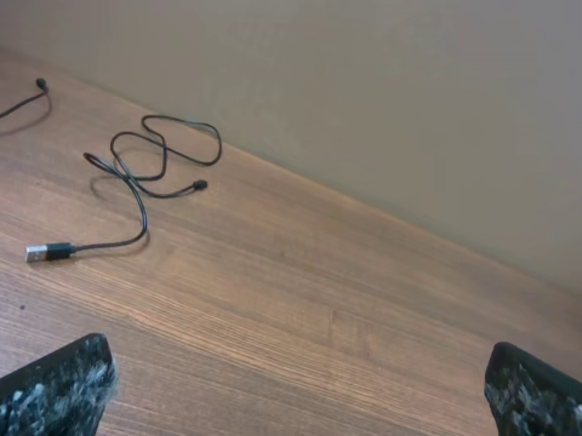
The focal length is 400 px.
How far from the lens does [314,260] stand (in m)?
0.452

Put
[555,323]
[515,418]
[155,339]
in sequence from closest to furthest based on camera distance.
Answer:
[515,418]
[155,339]
[555,323]

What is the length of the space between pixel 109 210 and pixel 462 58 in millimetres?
492

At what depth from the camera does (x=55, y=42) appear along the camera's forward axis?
59.4 cm

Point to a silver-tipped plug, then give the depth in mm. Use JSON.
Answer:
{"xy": [38, 253], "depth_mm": 301}

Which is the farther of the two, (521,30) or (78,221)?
(521,30)

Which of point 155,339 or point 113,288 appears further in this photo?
point 113,288

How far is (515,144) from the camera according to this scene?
586mm

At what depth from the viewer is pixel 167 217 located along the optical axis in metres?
0.413

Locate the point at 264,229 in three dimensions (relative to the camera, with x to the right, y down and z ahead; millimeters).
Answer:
(-30, 14, 465)

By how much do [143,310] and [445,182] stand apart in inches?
19.82

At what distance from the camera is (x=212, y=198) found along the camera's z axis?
18.76 inches

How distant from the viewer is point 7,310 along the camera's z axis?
0.263 m

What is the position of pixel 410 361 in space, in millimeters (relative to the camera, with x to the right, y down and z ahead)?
(115, 138, 373)

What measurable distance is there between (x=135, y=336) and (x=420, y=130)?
1.604 ft

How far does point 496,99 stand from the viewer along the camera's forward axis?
0.560 meters

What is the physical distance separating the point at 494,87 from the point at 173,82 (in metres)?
0.473

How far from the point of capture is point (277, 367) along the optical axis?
0.308 meters
